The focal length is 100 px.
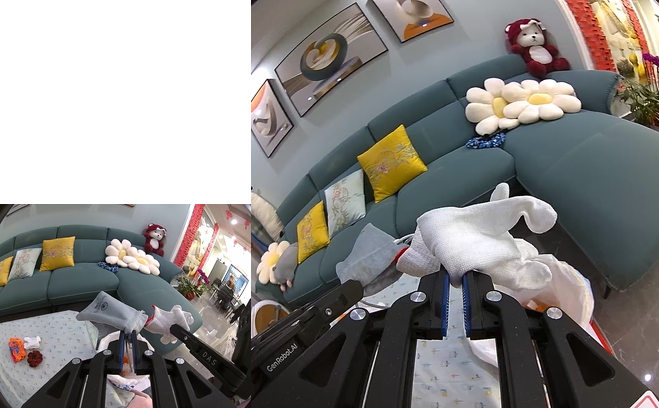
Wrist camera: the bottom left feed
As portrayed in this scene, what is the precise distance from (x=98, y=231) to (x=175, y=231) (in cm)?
126.4

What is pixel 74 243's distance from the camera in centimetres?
99.9

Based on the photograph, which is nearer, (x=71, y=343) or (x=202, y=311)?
(x=71, y=343)

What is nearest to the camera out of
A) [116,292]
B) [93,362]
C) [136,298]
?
[93,362]

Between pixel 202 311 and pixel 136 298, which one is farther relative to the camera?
pixel 202 311

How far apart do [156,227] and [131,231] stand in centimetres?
44.6

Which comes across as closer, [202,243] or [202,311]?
[202,243]

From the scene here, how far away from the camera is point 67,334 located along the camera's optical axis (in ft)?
1.34

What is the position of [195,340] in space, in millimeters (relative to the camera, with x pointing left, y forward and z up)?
(-82, 96, -41)

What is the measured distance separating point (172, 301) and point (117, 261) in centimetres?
86.1

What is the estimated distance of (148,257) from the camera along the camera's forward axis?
1.37 m

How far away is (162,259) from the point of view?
146.2 cm

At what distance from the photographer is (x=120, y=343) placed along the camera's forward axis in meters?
0.10

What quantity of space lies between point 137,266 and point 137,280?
0.33 m

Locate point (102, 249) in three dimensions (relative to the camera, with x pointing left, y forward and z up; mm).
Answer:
(324, 1221, 776)

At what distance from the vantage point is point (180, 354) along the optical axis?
97.1 cm

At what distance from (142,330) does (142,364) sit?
66.5 cm

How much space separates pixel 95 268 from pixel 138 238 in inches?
38.80

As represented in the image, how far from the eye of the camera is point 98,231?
1109 mm

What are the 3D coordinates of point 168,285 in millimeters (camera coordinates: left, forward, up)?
(-526, 1161, 247)

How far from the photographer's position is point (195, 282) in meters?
2.13

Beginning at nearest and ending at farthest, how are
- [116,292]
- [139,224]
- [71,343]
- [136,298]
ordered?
[71,343]
[136,298]
[116,292]
[139,224]

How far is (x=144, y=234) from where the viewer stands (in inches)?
57.13
